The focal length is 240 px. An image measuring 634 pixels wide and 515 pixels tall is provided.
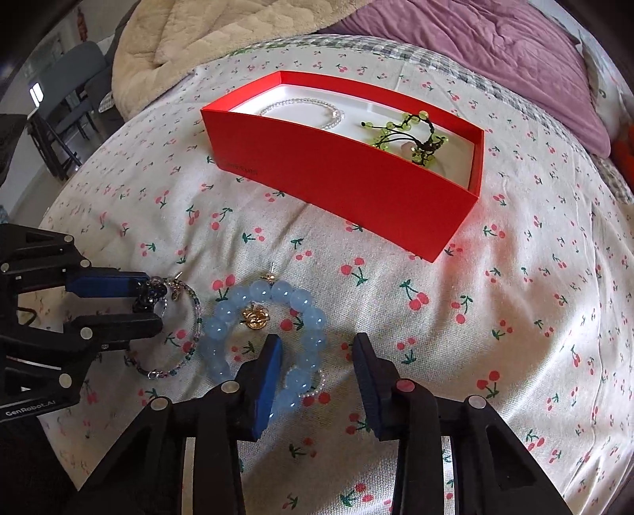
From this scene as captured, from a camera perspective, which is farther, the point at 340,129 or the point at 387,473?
the point at 340,129

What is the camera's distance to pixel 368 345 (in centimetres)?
10.1

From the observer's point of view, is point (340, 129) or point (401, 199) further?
point (340, 129)

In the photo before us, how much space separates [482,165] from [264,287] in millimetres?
136

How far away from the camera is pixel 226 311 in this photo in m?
0.122

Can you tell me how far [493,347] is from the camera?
0.324 feet

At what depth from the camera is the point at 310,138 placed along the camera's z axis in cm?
10.8

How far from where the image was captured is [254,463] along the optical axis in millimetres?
87

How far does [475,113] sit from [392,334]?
1.001 ft

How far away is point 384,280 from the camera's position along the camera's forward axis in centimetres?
12.7

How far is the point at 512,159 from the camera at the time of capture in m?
0.165

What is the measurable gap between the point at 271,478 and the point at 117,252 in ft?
0.586

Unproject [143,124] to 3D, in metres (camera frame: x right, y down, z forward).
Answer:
(-0.277, -0.243, 0.253)

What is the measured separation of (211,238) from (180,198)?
5.2 centimetres

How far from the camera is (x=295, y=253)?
0.135 metres

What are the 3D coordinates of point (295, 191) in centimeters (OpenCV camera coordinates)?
(-1.5, -5.6, 15.1)

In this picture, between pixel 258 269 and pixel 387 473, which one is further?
pixel 258 269
